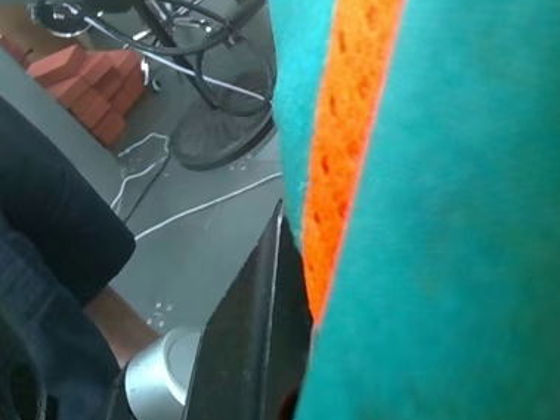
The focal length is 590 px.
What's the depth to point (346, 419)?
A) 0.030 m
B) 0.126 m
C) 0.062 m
C

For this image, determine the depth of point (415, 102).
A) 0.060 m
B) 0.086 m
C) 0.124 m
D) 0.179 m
A

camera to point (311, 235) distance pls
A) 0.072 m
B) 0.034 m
A

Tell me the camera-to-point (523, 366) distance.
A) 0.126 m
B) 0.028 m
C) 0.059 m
C

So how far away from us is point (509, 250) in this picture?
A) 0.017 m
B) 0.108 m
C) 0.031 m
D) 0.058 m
D

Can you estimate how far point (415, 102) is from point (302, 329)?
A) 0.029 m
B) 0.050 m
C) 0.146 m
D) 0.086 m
A

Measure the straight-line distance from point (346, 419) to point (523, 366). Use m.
0.019 m

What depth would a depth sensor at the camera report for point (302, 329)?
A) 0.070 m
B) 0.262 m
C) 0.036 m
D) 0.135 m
A

